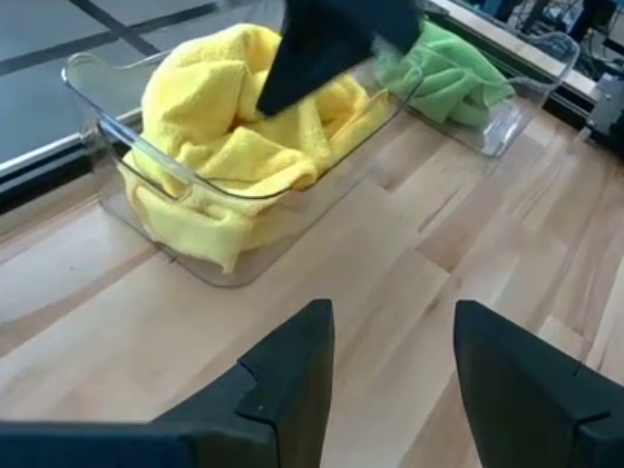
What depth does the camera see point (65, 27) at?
around 207.8 cm
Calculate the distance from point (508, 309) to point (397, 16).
around 30.4 cm
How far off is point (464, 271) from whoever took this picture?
around 43.7 cm
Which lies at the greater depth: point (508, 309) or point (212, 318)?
point (508, 309)
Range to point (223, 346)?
around 34.3 cm
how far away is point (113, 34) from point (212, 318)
around 210.7 cm
